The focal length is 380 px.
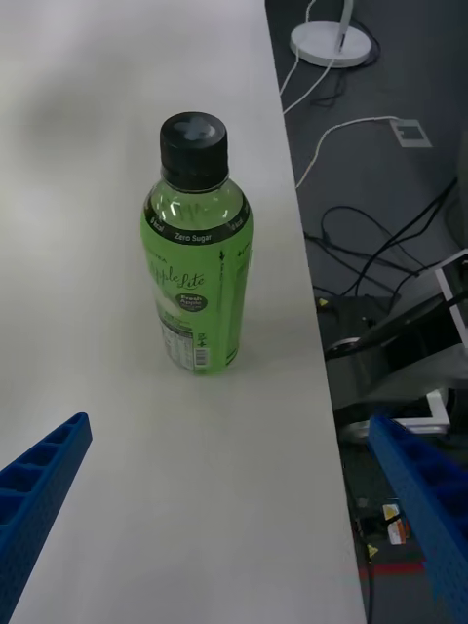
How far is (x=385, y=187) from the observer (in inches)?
64.73

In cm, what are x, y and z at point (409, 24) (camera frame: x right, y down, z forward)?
(116.7, -190.0, 249.7)

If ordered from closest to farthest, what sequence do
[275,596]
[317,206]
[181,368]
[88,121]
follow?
1. [275,596]
2. [181,368]
3. [88,121]
4. [317,206]

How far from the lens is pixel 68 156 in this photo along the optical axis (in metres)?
0.479

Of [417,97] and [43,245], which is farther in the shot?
[417,97]

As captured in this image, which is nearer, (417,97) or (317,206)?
(317,206)

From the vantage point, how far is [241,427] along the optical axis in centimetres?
30.9

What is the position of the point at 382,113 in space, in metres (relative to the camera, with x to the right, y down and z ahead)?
(0.768, -1.024, 1.943)

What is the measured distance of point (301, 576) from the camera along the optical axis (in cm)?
25.7

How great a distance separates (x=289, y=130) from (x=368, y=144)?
38.0 cm

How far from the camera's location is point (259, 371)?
33.6cm

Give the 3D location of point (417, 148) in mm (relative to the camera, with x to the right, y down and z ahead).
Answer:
(877, -782, 1798)

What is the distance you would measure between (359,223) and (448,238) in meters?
0.357

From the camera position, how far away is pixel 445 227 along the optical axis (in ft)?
5.031

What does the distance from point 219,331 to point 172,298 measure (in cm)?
4.9

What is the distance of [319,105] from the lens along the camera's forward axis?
6.443 feet

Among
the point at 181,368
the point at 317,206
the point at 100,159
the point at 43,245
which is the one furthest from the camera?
the point at 317,206

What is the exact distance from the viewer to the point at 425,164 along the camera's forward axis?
1.739 metres

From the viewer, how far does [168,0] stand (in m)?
0.744

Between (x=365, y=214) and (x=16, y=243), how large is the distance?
4.673 ft

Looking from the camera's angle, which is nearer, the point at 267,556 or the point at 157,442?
the point at 267,556

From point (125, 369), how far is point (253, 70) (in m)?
0.542

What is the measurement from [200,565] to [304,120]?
201.9 centimetres
